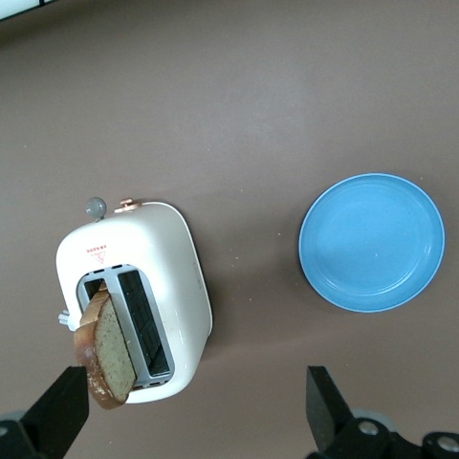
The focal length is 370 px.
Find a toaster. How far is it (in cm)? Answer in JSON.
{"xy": [139, 251], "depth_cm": 40.5}
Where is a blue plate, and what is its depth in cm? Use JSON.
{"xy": [373, 231], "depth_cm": 53.1}
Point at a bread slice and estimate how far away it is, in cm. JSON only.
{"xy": [100, 348], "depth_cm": 36.7}
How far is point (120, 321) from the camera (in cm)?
42.6
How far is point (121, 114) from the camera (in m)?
0.54
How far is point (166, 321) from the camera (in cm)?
41.5
